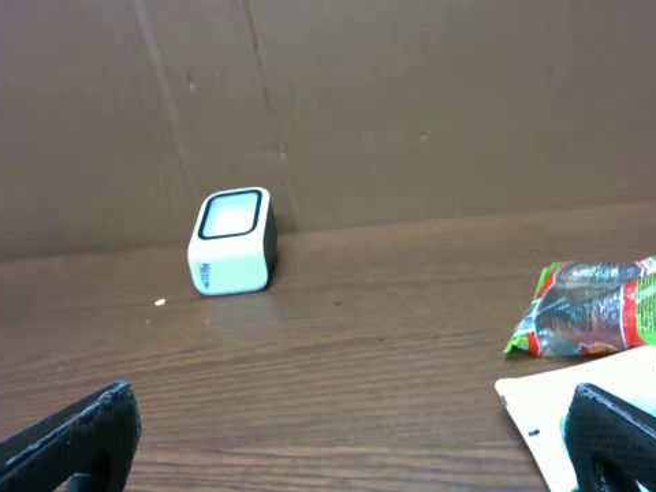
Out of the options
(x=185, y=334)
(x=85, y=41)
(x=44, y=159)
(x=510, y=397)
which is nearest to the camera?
(x=510, y=397)

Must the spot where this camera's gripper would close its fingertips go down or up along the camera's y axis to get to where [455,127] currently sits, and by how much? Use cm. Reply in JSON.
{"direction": "up", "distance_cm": 18.7}

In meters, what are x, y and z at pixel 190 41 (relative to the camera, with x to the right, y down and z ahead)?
(-0.175, -0.261, 0.572)

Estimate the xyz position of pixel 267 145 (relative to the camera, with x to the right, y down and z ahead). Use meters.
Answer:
(-0.083, -0.139, 0.618)

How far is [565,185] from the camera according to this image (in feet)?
1.88

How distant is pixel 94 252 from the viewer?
2.390ft

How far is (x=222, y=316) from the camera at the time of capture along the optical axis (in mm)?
488

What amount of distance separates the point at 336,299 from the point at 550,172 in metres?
0.34

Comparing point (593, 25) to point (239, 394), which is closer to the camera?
point (239, 394)

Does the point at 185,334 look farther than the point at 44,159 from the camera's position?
No

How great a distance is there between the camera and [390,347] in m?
0.39

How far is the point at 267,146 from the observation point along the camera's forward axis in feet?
2.03

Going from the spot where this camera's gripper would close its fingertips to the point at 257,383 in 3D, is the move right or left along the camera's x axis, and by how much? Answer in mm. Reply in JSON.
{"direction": "left", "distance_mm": 64}

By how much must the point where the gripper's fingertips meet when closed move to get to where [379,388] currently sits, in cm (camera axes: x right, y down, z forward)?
(3.6, 7.8, 25.4)

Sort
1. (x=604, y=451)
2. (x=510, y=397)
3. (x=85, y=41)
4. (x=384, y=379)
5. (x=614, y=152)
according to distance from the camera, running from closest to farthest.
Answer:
(x=604, y=451) < (x=510, y=397) < (x=384, y=379) < (x=614, y=152) < (x=85, y=41)

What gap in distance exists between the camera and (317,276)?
53.0 centimetres

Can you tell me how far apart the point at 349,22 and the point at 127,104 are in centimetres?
32.5

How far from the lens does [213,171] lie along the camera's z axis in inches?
25.52

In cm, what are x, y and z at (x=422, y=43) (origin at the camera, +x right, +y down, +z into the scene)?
(11.5, -24.5, 52.7)

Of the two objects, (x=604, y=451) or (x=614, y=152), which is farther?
(x=614, y=152)

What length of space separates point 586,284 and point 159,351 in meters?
0.40

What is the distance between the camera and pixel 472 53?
0.52 meters

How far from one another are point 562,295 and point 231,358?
0.962 feet

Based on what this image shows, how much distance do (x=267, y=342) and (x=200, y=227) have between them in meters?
0.19

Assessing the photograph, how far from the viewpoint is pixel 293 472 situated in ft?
0.97

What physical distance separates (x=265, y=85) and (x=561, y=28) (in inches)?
14.30

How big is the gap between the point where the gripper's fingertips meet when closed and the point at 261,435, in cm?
26.1
